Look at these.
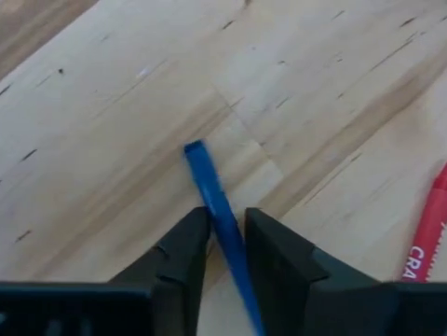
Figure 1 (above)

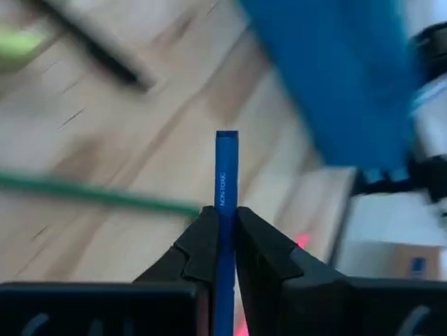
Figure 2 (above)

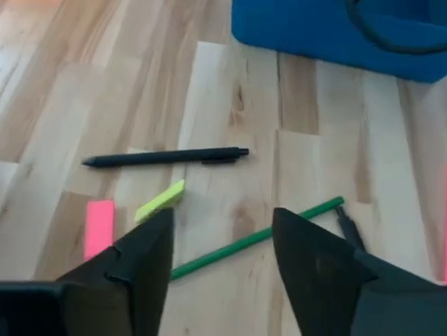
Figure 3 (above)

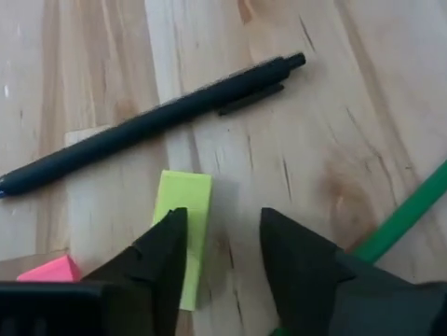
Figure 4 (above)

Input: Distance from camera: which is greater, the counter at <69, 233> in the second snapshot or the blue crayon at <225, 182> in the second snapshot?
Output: Looks like the counter.
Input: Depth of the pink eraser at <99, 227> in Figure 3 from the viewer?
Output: 0.230 m, roughly.
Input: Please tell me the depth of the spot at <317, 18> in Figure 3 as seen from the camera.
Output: The spot at <317, 18> in Figure 3 sits about 0.295 m away.
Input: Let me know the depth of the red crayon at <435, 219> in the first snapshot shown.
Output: Roughly 0.107 m.
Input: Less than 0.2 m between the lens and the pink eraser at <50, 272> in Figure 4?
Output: yes
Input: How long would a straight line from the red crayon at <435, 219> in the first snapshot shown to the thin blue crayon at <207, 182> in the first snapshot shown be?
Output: Just about 0.079 m.
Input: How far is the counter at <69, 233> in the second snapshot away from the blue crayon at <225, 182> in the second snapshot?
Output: I get 0.103 m.
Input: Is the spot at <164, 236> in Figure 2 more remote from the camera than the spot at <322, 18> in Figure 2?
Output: no
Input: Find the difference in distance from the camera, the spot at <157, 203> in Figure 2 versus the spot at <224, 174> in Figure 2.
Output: Around 0.092 m deeper.
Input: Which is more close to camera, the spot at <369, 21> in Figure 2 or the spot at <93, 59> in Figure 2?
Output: The spot at <93, 59> in Figure 2 is in front.
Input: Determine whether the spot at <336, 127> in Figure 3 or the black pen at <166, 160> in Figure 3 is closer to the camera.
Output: I'd say the black pen at <166, 160> in Figure 3.
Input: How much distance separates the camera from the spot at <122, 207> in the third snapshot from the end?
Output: I'd say 0.174 m.
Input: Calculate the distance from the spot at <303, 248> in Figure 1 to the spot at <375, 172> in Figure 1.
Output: About 0.051 m apart.
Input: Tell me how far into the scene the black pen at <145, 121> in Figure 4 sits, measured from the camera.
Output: Estimated at 0.122 m.
